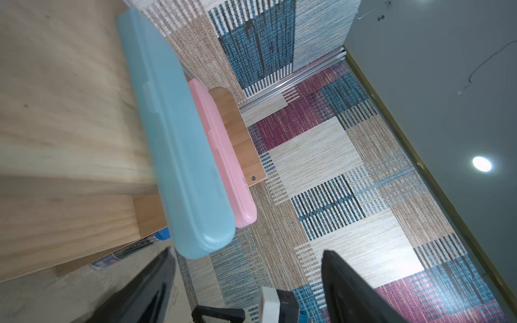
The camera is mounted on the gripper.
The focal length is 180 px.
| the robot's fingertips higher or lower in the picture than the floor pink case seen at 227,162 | lower |
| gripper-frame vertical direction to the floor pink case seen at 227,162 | down |
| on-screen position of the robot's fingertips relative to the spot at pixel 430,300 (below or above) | above |
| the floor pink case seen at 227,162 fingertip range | 14.8 centimeters |
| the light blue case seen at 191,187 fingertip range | 5.5 centimeters |
